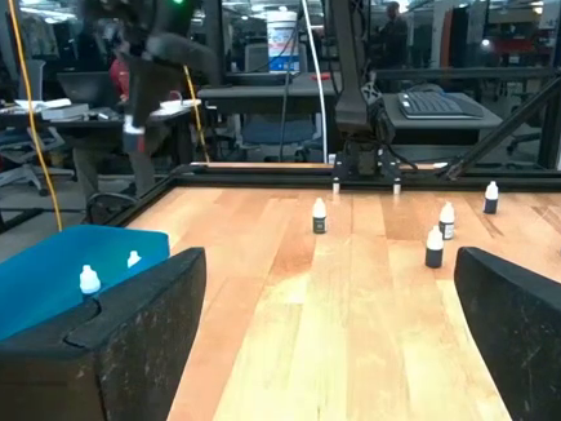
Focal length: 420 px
[request] The white cap at pixel (89, 278), left or right of the fingertips, and how much? No need to be exact.
[reply] Best guess: 9 inches to the left.
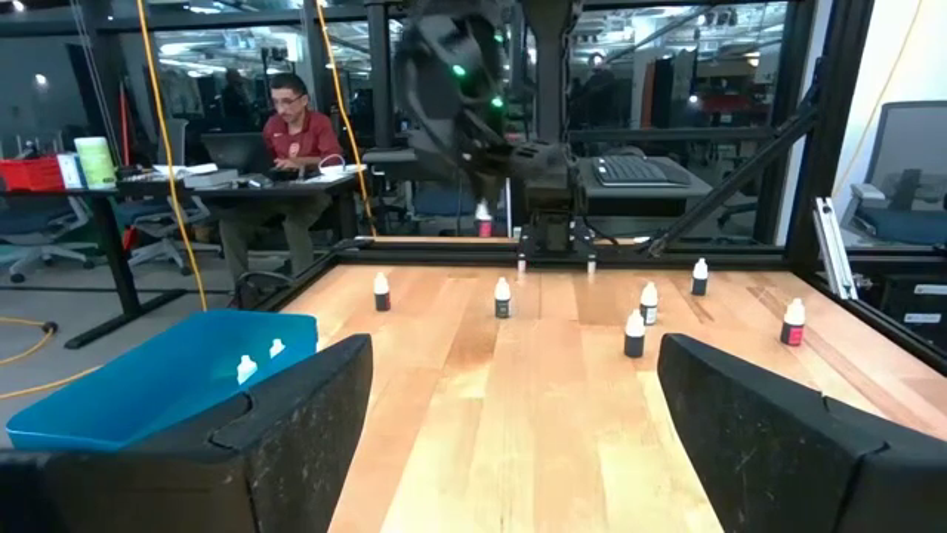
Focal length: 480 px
[request] The white cap at pixel (637, 320), left or right of the fingertips, and how much? No need to be exact.
[reply] Best guess: 6 inches to the right.
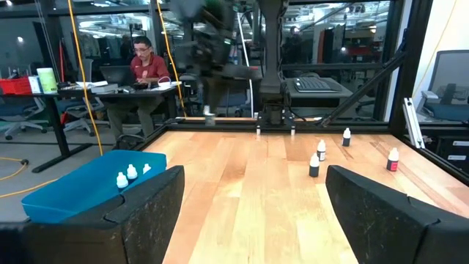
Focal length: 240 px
[request] The white cap at pixel (122, 182), left or right of the fingertips, and how much? No need to be exact.
[reply] Best guess: 8 inches to the left.
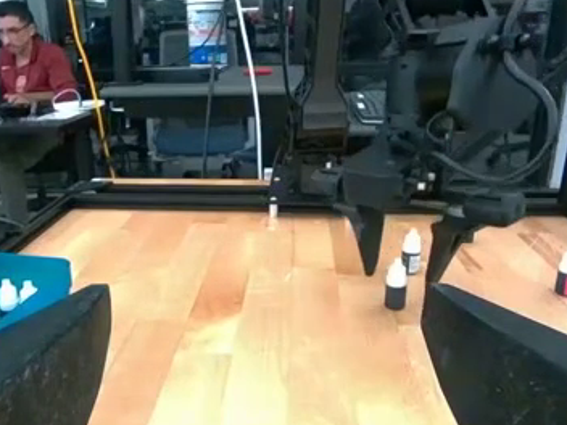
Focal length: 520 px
[request] The white cap at pixel (398, 272), left or right of the fingertips, and how much? No need to be exact.
[reply] Best guess: 6 inches to the right.
